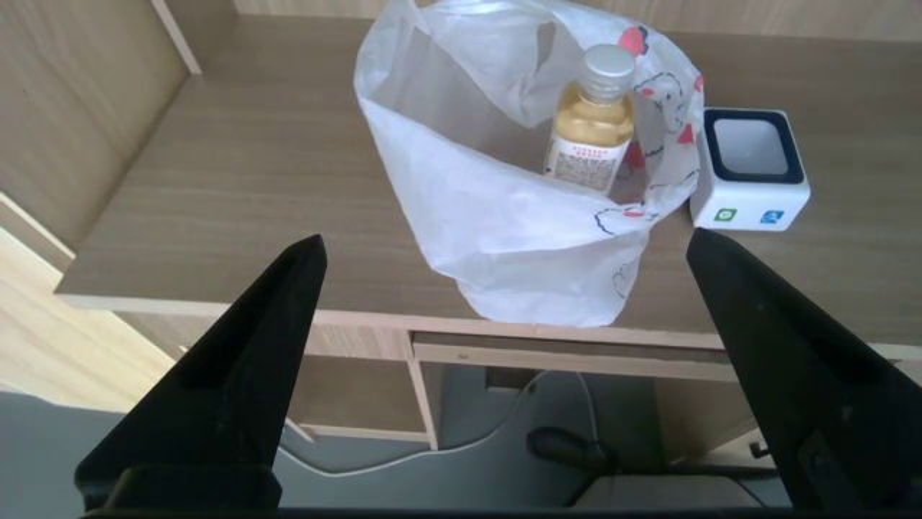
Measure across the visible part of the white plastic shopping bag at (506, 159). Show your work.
Real span ≈ 23.7 cm
Endpoints: (380, 153), (697, 170)
Apparent span = sqrt((697 - 380)^2 + (170 - 153)^2) = 317 px
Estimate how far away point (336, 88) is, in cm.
59.7
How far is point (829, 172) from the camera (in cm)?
53.1
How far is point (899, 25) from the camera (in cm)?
65.1
